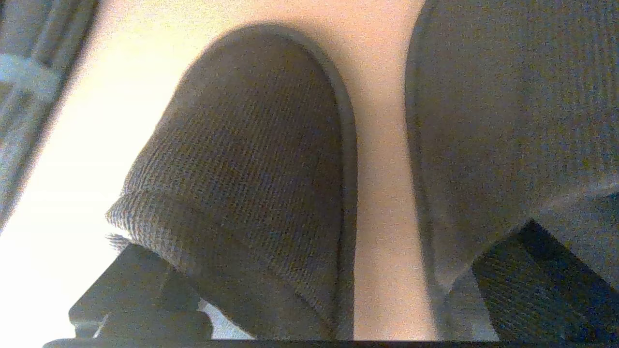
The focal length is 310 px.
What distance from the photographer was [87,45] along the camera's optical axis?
21.5cm

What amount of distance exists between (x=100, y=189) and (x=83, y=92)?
7.3 centimetres

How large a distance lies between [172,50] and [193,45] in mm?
16

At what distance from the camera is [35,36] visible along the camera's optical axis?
0.210 metres

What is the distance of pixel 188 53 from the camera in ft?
0.617

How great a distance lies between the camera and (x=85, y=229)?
0.611ft

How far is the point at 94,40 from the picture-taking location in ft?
0.702

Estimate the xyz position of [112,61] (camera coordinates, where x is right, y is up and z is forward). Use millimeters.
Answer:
(-133, 77, 206)

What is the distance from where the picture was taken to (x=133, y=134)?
0.190m

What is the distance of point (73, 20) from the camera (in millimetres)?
215

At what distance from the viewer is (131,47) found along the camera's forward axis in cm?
20.3

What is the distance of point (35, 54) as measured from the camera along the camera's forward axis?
21.0 cm

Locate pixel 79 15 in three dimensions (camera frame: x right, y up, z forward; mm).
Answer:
(-162, 112, 216)

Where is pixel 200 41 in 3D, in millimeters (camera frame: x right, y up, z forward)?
(-66, 81, 186)
